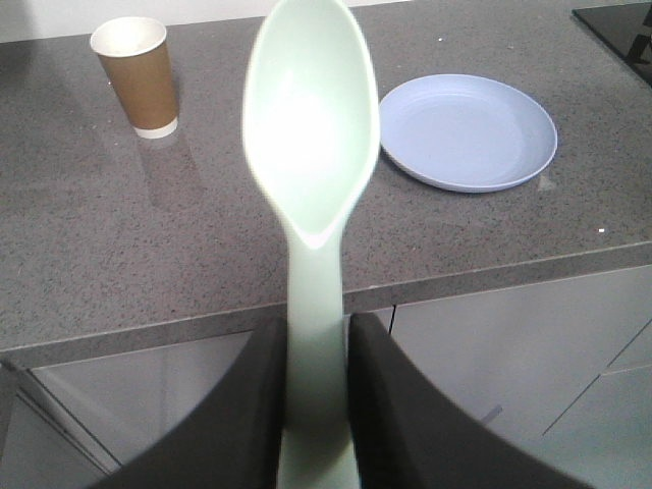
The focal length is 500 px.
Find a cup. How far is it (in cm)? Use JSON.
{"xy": [129, 46], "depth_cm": 63.1}
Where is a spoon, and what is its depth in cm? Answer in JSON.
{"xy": [311, 126], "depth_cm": 13.9}
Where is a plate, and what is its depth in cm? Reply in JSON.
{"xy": [465, 132], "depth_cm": 66.1}
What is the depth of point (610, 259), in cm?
55.8
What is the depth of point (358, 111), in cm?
14.1
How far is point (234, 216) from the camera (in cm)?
57.8
